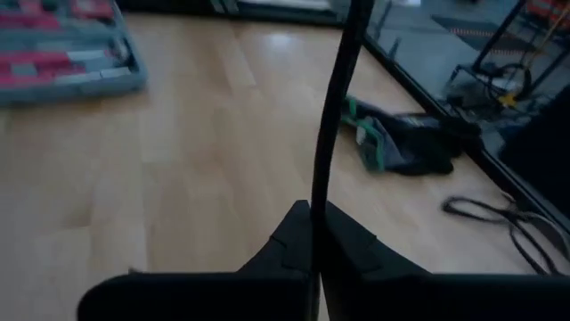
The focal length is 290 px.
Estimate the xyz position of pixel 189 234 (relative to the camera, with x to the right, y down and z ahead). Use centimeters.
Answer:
(-9.3, 6.8, 27.4)

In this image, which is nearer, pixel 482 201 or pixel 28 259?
pixel 28 259

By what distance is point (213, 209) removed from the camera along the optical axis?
0.973 ft

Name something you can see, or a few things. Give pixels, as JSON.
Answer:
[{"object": "thin black cord", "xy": [331, 116]}]

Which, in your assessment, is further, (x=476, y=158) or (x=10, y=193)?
(x=476, y=158)

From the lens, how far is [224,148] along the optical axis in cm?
35.9

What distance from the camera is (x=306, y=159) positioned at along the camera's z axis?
14.95 inches

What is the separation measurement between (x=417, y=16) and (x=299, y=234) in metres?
4.755

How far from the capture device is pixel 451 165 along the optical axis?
41.6cm

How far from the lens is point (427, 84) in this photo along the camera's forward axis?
2590mm

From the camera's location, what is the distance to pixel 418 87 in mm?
564

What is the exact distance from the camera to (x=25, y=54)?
36.4cm

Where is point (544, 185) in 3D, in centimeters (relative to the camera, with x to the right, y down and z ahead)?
(159.4, 13.9, 177.7)

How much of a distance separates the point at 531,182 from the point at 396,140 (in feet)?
6.648

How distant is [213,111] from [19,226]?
0.776 ft

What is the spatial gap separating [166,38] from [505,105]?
2.628m

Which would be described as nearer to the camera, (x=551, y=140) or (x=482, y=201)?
(x=482, y=201)

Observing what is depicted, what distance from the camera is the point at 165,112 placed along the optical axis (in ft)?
1.240
